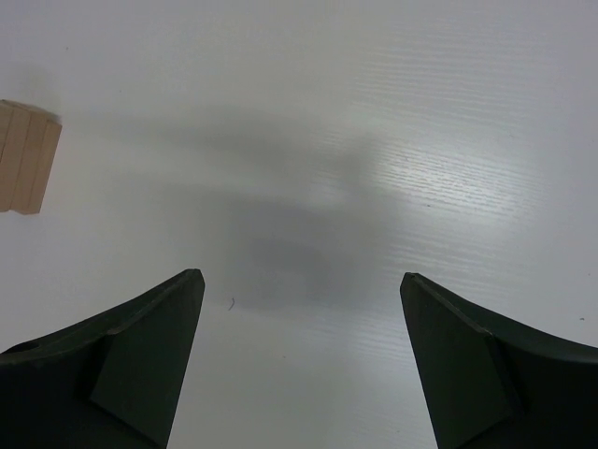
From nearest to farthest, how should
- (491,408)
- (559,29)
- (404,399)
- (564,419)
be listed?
(564,419) < (491,408) < (559,29) < (404,399)

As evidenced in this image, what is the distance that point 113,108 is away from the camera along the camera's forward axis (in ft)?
0.893

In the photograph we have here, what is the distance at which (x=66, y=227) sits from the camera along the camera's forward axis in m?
0.293

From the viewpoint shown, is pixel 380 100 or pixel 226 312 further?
pixel 226 312

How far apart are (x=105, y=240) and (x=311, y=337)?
7.06 inches

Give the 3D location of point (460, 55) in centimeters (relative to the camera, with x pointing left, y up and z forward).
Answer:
(-10.0, 11.2, 23.5)

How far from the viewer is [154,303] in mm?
106

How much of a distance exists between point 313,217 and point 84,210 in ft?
0.598

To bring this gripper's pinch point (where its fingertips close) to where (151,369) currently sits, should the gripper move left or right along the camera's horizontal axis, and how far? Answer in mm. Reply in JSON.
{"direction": "left", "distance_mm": 40}

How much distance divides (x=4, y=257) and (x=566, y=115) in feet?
1.433

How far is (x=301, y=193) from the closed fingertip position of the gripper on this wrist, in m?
0.123

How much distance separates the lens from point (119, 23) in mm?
262

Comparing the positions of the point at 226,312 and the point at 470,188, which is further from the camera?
the point at 226,312

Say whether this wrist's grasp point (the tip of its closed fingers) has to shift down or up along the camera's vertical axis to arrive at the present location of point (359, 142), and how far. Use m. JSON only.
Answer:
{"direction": "up", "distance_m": 0.081}

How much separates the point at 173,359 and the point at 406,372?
0.204 meters

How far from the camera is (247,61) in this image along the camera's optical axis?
254mm

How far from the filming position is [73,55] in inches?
10.64

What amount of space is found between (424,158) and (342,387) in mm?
180

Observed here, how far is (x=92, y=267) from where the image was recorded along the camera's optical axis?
29.5 cm

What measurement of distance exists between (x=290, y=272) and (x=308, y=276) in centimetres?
1.4

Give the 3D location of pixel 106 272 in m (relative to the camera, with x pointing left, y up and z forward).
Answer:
(0.160, -0.035, 0.294)

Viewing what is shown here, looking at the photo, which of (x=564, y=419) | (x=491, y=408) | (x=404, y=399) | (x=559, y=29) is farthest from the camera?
(x=404, y=399)

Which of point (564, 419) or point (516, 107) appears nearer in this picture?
point (564, 419)

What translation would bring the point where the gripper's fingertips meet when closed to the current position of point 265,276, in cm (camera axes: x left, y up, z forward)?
(2.7, -1.4, 12.7)

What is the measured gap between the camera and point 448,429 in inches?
3.99

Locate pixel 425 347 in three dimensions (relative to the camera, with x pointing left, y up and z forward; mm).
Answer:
(-39, -39, 120)

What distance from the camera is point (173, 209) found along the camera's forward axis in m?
0.278
